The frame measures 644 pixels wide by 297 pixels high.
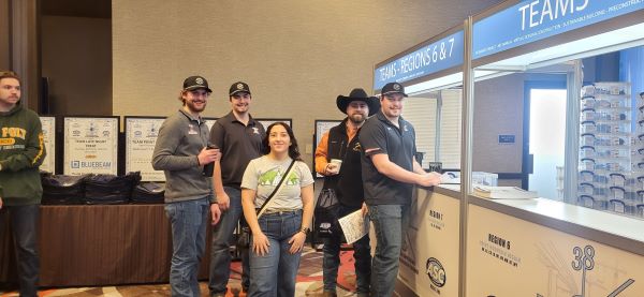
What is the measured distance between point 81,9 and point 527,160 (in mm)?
6900

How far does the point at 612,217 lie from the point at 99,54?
315 inches

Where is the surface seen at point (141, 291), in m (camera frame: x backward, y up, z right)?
(-3.68, -1.10, -1.39)

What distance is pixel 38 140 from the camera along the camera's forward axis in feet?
10.5

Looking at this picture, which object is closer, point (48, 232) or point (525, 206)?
point (525, 206)

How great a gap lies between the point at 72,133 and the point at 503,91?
16.2 ft

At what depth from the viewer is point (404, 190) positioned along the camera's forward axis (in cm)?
293

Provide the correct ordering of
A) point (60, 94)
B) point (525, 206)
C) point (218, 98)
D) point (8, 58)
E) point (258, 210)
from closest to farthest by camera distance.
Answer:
point (525, 206) < point (258, 210) < point (8, 58) < point (218, 98) < point (60, 94)

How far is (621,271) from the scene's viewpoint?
1.56m

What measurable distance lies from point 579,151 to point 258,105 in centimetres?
333

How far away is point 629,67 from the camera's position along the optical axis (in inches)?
236

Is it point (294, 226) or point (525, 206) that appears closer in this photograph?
point (525, 206)

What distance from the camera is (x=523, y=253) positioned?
6.77ft

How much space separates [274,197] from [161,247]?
1703mm

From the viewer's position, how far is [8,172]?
10.2ft

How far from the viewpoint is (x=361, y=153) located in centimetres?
307

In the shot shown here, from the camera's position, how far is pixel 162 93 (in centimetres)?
520

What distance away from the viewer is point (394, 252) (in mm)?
2861

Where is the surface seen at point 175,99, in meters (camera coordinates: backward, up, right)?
(-5.25, 0.54, -1.61)

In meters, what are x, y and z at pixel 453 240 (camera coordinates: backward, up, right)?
(-2.69, -0.52, 0.74)

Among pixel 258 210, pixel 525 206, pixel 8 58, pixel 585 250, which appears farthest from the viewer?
pixel 8 58

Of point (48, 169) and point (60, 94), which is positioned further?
point (60, 94)

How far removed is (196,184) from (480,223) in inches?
65.7
